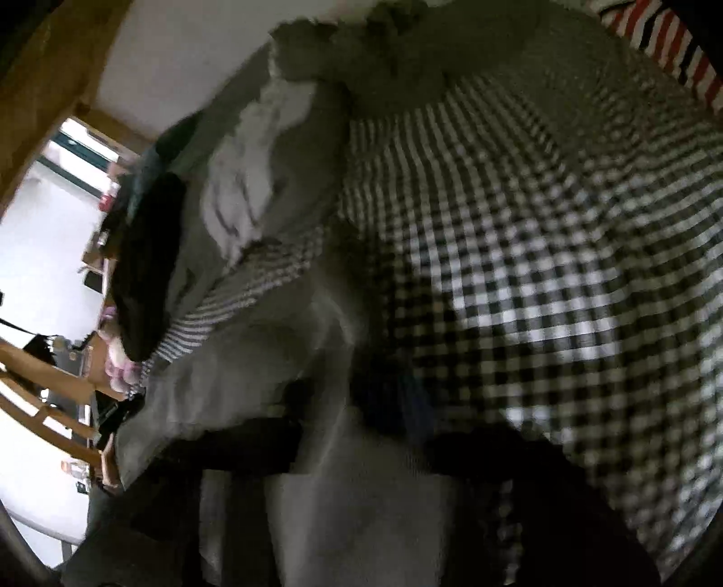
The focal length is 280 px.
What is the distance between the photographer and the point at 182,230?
453mm

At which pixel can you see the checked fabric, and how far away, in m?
(542,270), 0.145 m

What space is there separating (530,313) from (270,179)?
1.047 ft

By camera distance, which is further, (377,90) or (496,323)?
(377,90)

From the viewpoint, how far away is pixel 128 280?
0.52m

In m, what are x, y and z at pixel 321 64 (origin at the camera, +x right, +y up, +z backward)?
(-0.072, 0.401, -0.365)

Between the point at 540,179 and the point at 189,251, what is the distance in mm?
552

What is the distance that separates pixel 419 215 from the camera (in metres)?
0.23

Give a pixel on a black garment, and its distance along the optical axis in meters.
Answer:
(144, 252), 0.484 meters

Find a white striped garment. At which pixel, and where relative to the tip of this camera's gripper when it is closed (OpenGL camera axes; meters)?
(253, 180), offset (-0.146, 0.186, -0.201)

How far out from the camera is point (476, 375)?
0.15 metres

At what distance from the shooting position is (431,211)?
0.22m

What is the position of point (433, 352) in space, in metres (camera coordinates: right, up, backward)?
(0.047, -0.040, -0.177)

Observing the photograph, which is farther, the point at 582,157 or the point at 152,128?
the point at 152,128

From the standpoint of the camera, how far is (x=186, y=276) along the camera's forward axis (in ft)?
1.60

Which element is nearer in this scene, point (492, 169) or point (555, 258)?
point (555, 258)

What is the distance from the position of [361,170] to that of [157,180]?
523mm

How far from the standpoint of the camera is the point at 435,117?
0.855ft

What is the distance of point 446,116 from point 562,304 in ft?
0.77

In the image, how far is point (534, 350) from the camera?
13.5 cm
